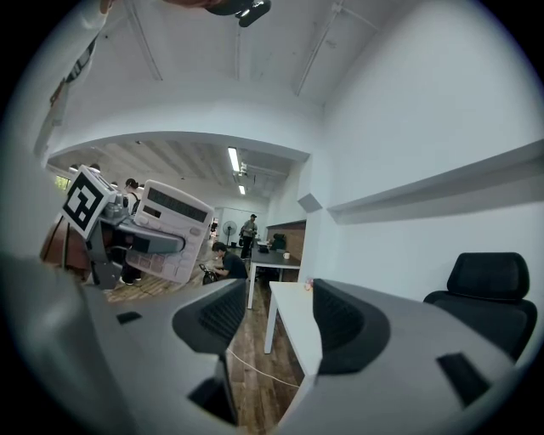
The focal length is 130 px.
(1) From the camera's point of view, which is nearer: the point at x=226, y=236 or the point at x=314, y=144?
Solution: the point at x=314, y=144
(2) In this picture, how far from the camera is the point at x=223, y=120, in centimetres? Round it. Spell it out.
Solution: one hundred twenty-seven centimetres
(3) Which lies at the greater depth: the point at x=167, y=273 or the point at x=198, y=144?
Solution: the point at x=198, y=144
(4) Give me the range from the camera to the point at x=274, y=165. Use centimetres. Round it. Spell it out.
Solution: three hundred seventy-two centimetres
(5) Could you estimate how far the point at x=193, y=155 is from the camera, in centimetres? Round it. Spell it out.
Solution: three hundred sixty-seven centimetres
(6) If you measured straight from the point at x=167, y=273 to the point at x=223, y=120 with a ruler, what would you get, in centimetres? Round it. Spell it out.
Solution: one hundred seventy-four centimetres
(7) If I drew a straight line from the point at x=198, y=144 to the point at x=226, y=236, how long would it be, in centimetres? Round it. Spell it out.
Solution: three hundred thirty-seven centimetres
